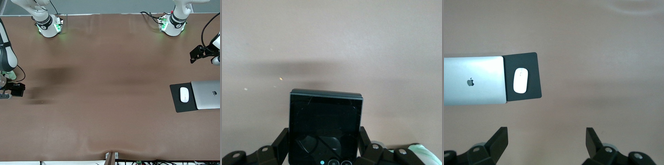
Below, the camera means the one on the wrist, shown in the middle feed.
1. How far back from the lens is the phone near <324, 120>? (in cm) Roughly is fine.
about 13 centimetres
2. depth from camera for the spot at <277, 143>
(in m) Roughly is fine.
about 0.12 metres
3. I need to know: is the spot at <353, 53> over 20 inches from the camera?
no
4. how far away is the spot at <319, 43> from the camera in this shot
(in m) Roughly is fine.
about 0.26 metres
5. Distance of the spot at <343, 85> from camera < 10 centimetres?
no
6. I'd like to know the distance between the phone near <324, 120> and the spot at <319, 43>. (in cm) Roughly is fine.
about 18 centimetres
